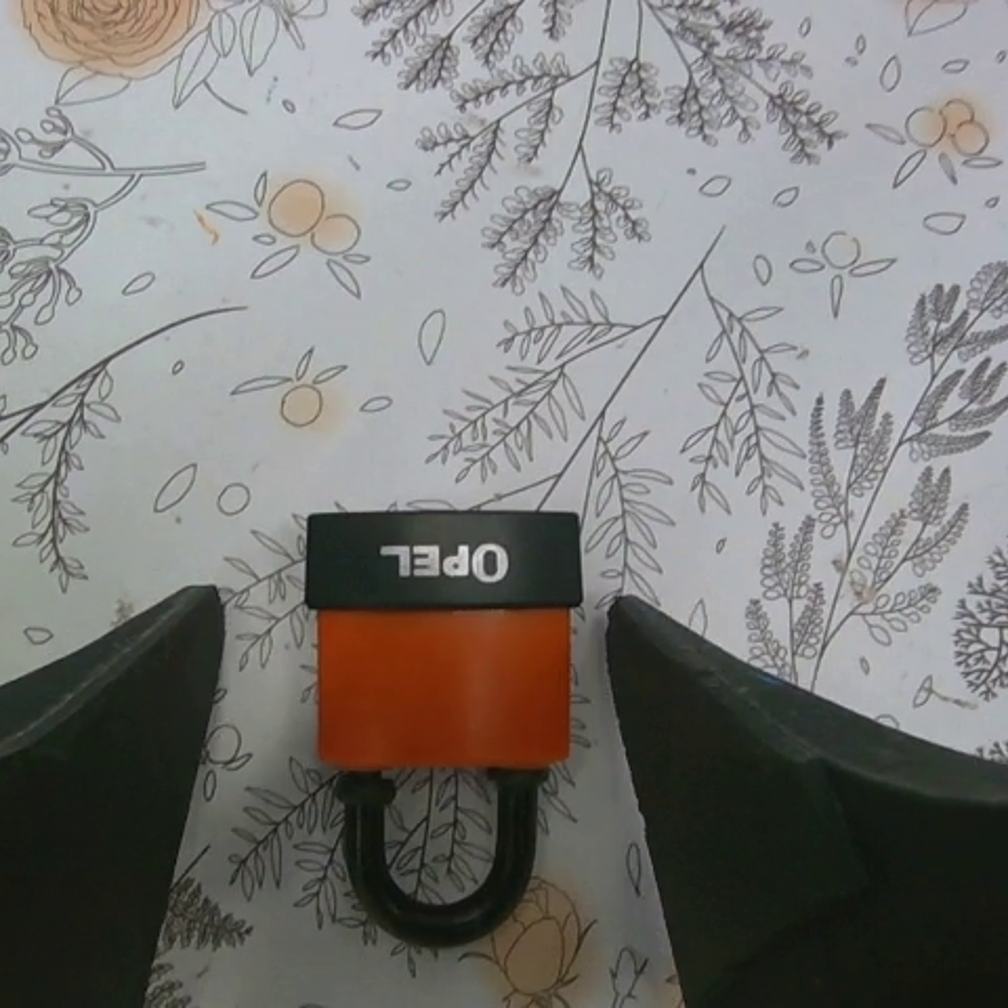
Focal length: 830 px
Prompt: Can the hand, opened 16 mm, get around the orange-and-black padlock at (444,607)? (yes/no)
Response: No

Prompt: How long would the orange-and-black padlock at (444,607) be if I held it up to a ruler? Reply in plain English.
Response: 73 mm or so.

